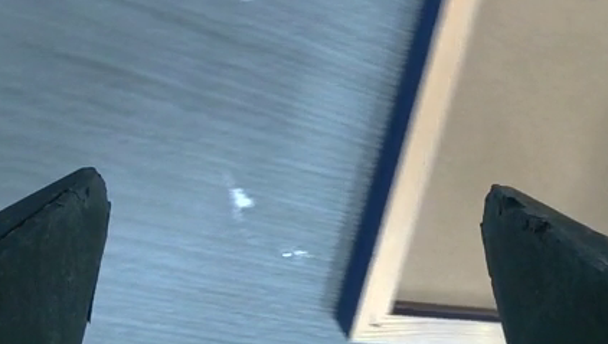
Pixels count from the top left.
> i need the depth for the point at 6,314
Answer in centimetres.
I'd estimate 10.2 centimetres.
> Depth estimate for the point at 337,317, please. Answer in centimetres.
I'd say 29.6 centimetres.
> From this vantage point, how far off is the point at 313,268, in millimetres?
Roughly 285 millimetres.
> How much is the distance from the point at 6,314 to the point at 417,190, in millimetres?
I'd say 199 millimetres.
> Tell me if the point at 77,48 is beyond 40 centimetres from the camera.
No.
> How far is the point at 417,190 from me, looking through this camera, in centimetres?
Roughly 27.5 centimetres from the viewpoint.
